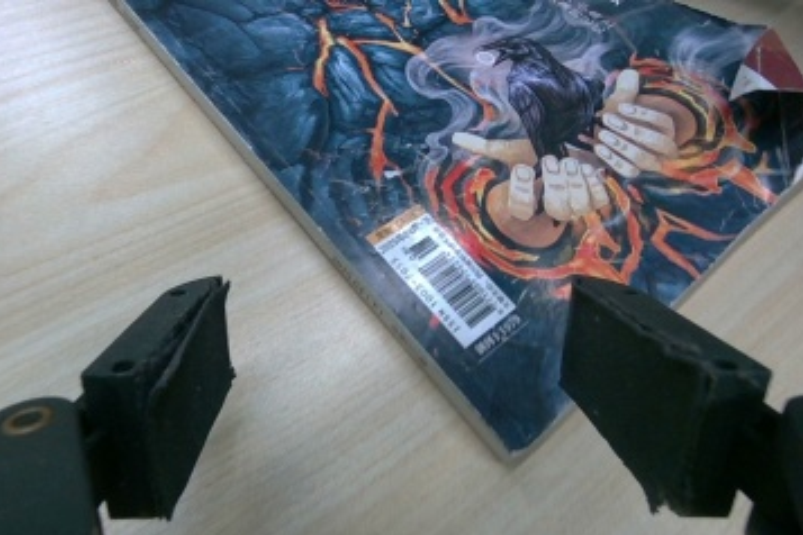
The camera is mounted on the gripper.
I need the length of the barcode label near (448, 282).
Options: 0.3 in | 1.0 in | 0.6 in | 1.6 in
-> 1.6 in
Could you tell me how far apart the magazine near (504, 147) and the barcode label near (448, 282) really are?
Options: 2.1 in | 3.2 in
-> 2.1 in
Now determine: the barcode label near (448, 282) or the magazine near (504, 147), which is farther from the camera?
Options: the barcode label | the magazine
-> the magazine
